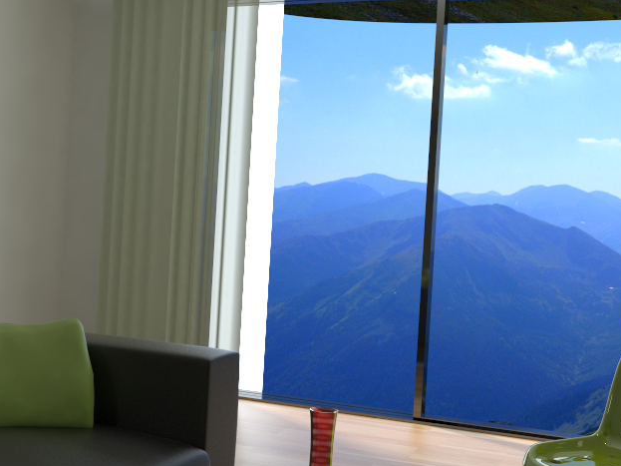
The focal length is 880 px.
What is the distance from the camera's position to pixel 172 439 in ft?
9.32

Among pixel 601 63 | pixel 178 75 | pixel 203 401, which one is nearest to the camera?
pixel 203 401

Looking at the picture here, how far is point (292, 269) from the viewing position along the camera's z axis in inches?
437

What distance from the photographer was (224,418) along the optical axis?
9.72 feet

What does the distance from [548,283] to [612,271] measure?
73 centimetres

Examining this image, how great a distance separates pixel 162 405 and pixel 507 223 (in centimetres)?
855

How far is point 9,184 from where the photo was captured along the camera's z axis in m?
5.25

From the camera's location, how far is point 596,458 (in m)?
2.72

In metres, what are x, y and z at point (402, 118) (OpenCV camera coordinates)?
(1.15, -1.44, 11.16)

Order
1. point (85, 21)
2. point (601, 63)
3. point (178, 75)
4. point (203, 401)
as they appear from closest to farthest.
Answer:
point (203, 401) < point (178, 75) < point (85, 21) < point (601, 63)

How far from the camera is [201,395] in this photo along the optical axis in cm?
284

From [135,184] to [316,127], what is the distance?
5862mm

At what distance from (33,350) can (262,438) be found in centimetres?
179

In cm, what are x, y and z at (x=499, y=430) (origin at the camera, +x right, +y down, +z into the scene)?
(103, 107, 485)

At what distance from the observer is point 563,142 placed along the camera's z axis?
10726mm

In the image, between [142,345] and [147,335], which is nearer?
[142,345]

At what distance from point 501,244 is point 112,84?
656 centimetres

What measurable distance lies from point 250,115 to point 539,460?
10.1 ft

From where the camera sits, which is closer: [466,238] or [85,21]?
[85,21]

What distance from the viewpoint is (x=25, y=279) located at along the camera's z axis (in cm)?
544

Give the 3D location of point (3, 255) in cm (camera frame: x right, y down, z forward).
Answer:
(-185, 14, 523)

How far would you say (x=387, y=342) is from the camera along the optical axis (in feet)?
36.7

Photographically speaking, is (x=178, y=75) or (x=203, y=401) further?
(x=178, y=75)
